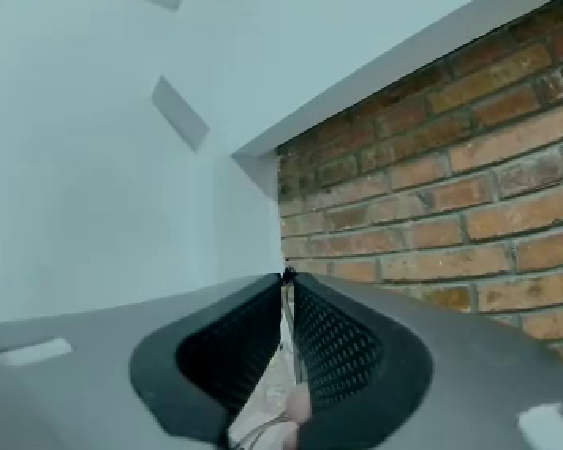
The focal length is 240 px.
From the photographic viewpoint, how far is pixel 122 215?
0.573 m

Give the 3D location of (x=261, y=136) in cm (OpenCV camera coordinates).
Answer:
(-5.0, -21.3, 55.0)

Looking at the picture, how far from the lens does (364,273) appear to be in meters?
0.505

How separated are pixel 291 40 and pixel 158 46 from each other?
0.532 meters

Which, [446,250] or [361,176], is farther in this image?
[361,176]

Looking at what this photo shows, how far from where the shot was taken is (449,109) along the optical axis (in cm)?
33.6

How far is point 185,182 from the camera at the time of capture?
0.670 meters

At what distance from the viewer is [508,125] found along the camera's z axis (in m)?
0.265

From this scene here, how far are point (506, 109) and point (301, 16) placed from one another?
0.461 meters

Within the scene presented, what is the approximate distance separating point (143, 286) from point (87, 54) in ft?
2.309

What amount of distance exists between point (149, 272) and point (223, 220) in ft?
0.792

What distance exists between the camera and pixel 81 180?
1.680 feet

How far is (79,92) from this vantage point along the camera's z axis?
492mm

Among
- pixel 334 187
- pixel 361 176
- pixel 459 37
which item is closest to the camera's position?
pixel 459 37

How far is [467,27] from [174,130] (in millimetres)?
759

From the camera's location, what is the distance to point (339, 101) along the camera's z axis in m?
0.420

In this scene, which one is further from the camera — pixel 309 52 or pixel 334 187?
pixel 334 187

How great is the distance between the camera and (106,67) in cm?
53.1

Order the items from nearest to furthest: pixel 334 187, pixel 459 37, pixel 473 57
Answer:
pixel 459 37 < pixel 473 57 < pixel 334 187

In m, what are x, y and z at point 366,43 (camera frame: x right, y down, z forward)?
(0.138, -0.286, 0.293)

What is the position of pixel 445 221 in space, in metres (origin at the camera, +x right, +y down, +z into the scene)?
(0.283, 0.007, 0.370)

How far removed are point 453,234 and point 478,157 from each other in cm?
13.9

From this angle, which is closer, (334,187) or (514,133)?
(514,133)
